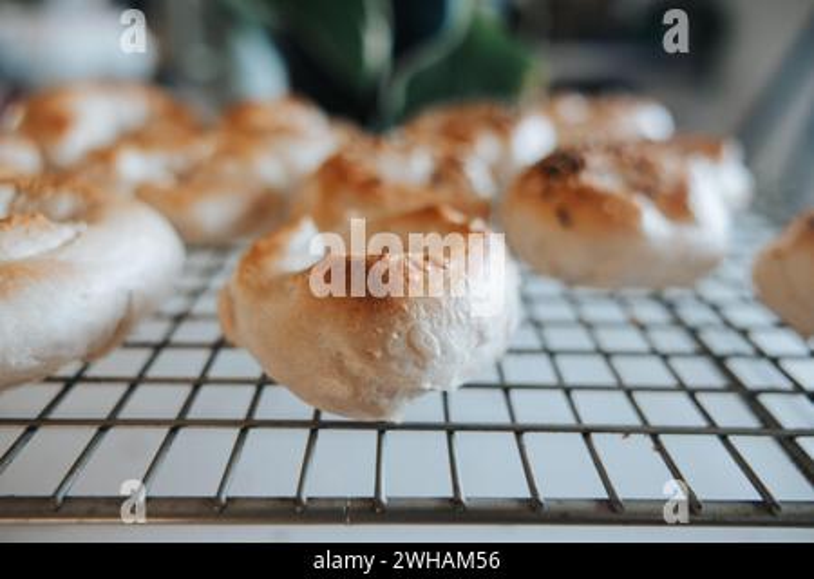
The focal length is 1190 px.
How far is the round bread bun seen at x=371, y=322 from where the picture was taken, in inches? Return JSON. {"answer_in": 16.6}
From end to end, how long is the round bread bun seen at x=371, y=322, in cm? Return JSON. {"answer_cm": 10.6}
